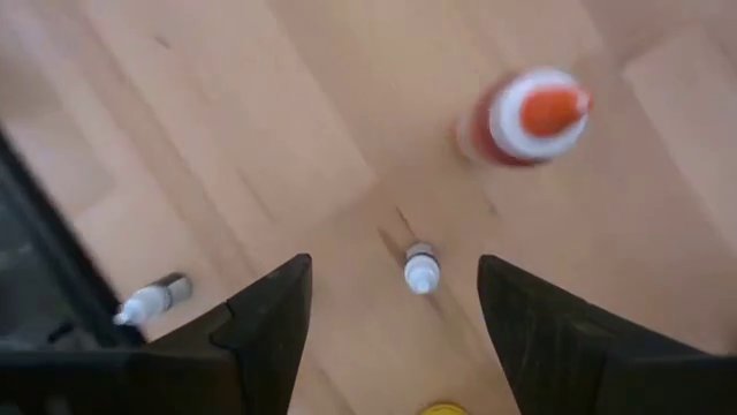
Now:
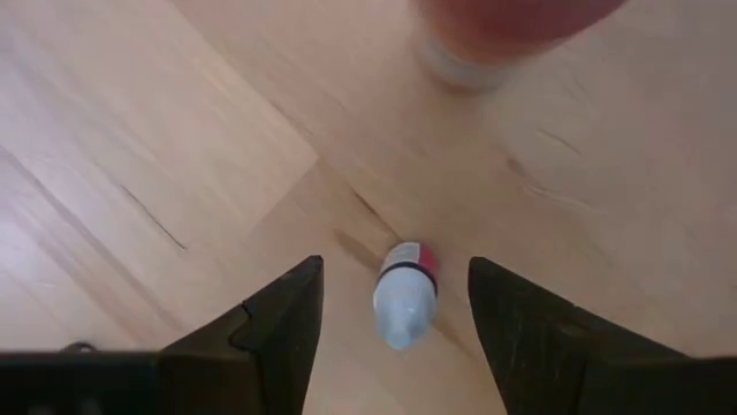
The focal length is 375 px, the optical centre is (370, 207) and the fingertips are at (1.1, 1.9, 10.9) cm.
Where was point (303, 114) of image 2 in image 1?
[372, 153]
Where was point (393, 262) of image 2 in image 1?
[416, 251]
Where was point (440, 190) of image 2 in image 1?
[447, 216]
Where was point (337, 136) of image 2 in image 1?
[391, 170]
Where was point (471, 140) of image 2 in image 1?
[471, 191]
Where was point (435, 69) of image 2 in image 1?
[460, 145]
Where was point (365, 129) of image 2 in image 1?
[410, 170]
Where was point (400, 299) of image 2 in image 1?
[421, 275]
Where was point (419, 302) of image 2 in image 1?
[432, 278]
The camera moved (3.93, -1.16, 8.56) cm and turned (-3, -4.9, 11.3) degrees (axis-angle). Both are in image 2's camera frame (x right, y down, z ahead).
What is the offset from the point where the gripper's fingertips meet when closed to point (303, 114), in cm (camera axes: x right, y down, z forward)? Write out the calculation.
Same point in image 1: (372, 153)
Lens distortion: small
With the camera's turn undone = (372, 153) rotated by (3, 4.9, -11.3) degrees = (391, 130)
Shift in x = 391 − 303 = 88 px
Pixels from centre = 391 − 370 = 21 px
Depth = (focal length × move right − pixels from centre × move ahead) / shift = (375 × 3.93 − 21 × 8.56) / 88 = (1473.75 − 179.76) / 88 = 1293.99 / 88 = 14.7 cm
Right of the camera = (x − centre x) × depth / focal length = (303 − 370) × 14.7 / 375 = -2.6 cm
Down from the camera = (y − centre y) × depth / focal length = (114 − 207) × 14.7 / 375 = -3.6 cm
Offset = (right, down, depth) − fingertips = (-2.6, -3.6, 14.7) − (1.1, 1.9, 10.9) = (-3.7, -5.5, 3.8) cm
Is that point where the fingertips would close? no
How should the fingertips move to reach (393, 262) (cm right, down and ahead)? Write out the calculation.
Same point in image 1: (416, 251)
Lens distortion: small
With the camera's turn undone = (416, 251) rotated by (3, 4.9, -11.3) degrees = (454, 219)
Shift in x = 454 − 393 = 61 px
Pixels from centre = 454 − 370 = 84 px
Depth = (focal length × move right − pixels from centre × move ahead) / shift = (375 × 3.93 − 84 × 8.56) / 61 = (1473.75 − 719.04) / 61 = 754.71 / 61 = 12.4 cm
Right of the camera = (x − centre x) × depth / focal length = (393 − 370) × 12.4 / 375 = 0.8 cm
Down from the camera = (y − centre y) × depth / focal length = (262 − 207) × 12.4 / 375 = 1.8 cm
Offset = (right, down, depth) − fingertips = (0.8, 1.8, 12.4) − (1.1, 1.9, 10.9) = (-0.3, -0.1, 1.5) cm
Is that point where the fingertips would close? maybe
